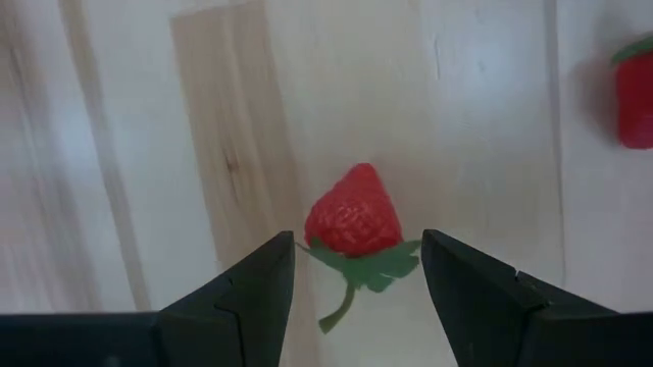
how wide would u say the red strawberry near 352,220 is 0.029 m
Please tell me the depth of the red strawberry near 352,220 as seen from the camera. 0.100 m
